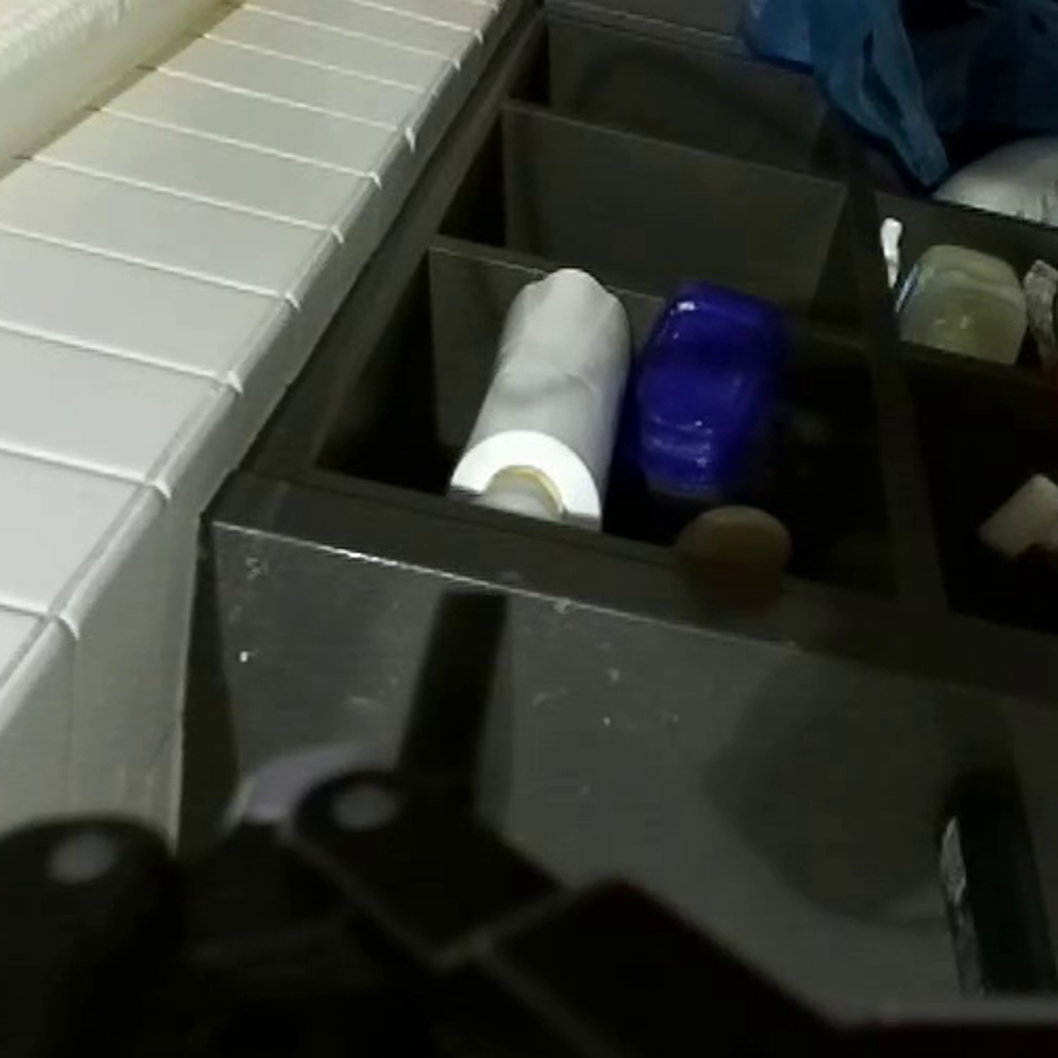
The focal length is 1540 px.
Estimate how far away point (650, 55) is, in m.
1.250
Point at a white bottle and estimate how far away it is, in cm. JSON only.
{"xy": [529, 472], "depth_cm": 63.3}
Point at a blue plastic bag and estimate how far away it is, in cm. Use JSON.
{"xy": [975, 21], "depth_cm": 110.9}
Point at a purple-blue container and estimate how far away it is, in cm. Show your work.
Pixel: (704, 378)
Edges: (679, 498), (726, 288)
Size in the image = sqrt((726 - 679)^2 + (498 - 288)^2) = 215 px
True size ≈ 11.5 cm
Depth = focal length * true size / size in the image = 1540 * 11.5 / 215 = 82.4 cm
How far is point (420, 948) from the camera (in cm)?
9.7
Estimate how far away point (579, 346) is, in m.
0.727
